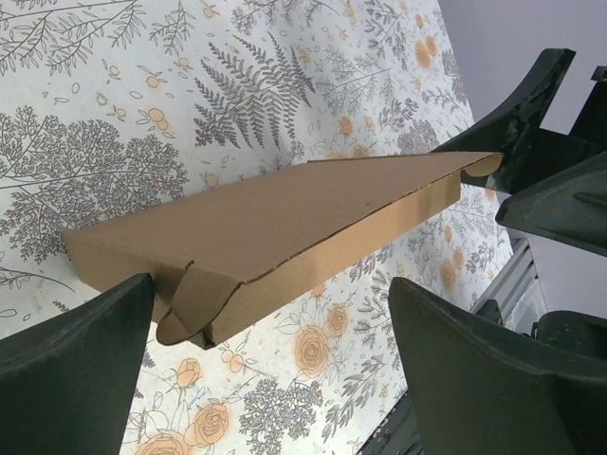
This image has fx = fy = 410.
Next, the distance between pixel [323, 406] and pixel [493, 204]. Use cm. Return JSON.
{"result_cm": 48.0}
How far away from the viewer does pixel [456, 389] sit, in cm? Return JSON.
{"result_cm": 9.5}
I want the one farther from the camera, pixel [377, 356] or pixel [432, 195]. Return JSON.
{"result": "pixel [377, 356]"}
How far does the camera sit from pixel [357, 308], in cm? Return JSON.
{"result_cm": 39.6}
what is distance between pixel [357, 308] and pixel [377, 356]
Use cm. Return JSON.
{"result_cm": 5.5}
From the camera's point of view, which is nearer: pixel [323, 406] or pixel [493, 204]? Return JSON.
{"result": "pixel [323, 406]"}
From where this photo was taken, how far away is pixel [509, 309], in cm? Return JSON.
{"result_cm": 64.6}
